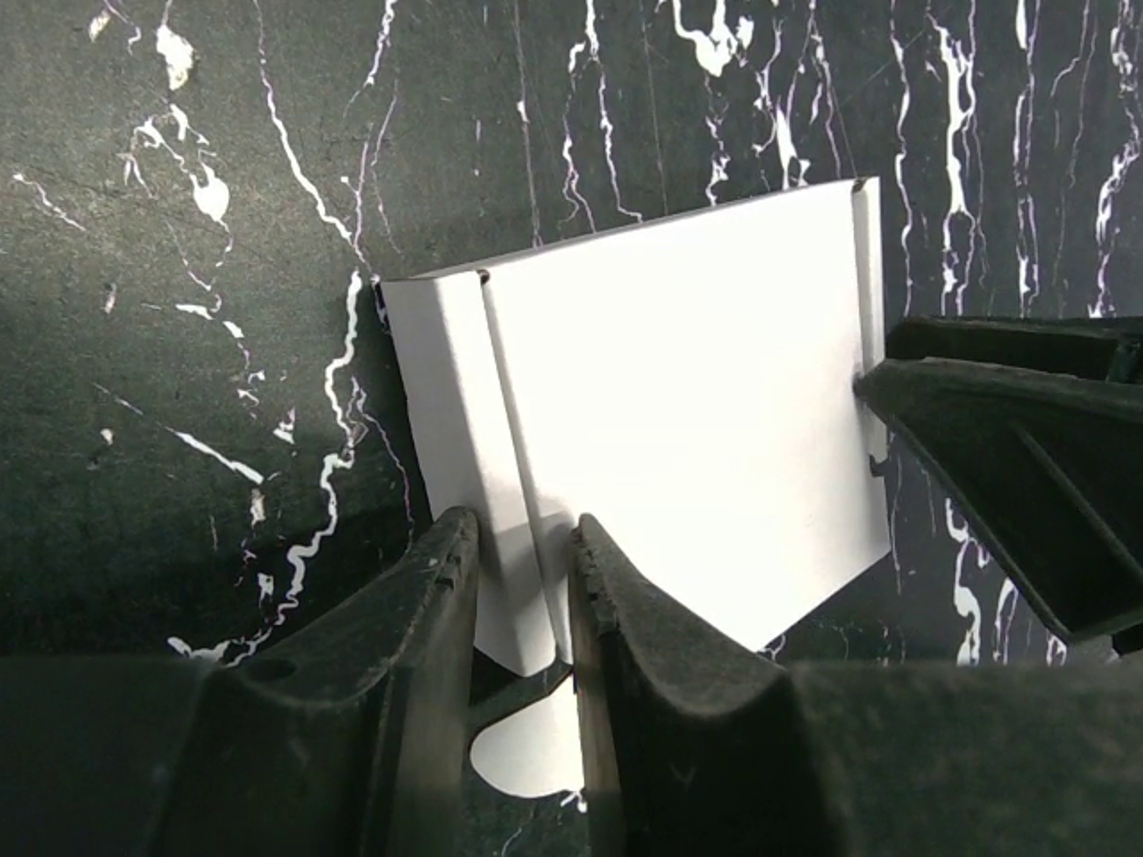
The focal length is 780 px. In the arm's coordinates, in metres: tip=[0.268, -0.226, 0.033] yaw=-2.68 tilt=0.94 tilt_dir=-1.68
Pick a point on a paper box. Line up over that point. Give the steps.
Paper box: at (681, 375)
Spot straight below the gripper: (518, 527)
Offset right in the image ≈ 0.039 m
Offset up in the image ≈ 0.029 m
Image right, in the arm's axes = (cos(yaw), sin(yaw)) = (cos(-2.68), sin(-2.68)) = (-0.895, -0.445)
Image up, in the arm's axes = (-sin(yaw), cos(yaw)) = (0.445, -0.895)
Move = offset right * image right + offset up * image up = 0.039 * (-0.895, -0.445) + 0.029 * (0.445, -0.895) = (-0.022, -0.043) m
Target = tip + move = (0.268, -0.226) + (-0.022, -0.043) = (0.246, -0.269) m
Length of the move = sqrt((-0.022)^2 + (-0.043)^2) = 0.048 m
Lined up before the move (within 0.02 m)? 0.048 >= 0.02, so no
